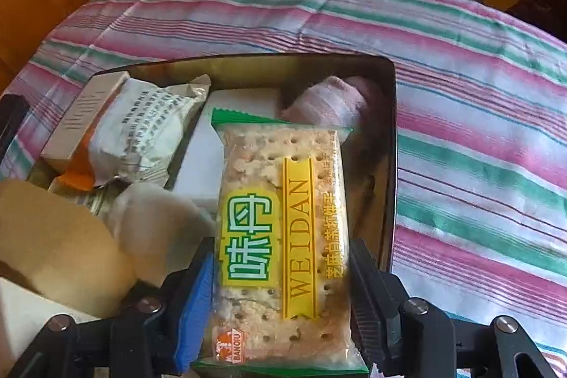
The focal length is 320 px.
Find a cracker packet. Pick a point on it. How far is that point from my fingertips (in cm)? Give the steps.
Where the fingertips would meet: pixel (283, 248), depth ≈ 12.9 cm
Cracker packet: pixel (281, 317), depth ≈ 9.4 cm
Forward = object depth − fingertip depth = 9.4 − 12.9 = -3.5 cm
Right of the fingertips ≈ -0.1 cm
Down from the fingertips ≈ 1.4 cm
Straight-line distance = √(forward² + right² + down²) = √((-3.5)² + (-0.1)² + 1.4²) = 3.8 cm
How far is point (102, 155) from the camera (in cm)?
18.3
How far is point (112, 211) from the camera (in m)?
0.164
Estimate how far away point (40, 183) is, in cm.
21.6
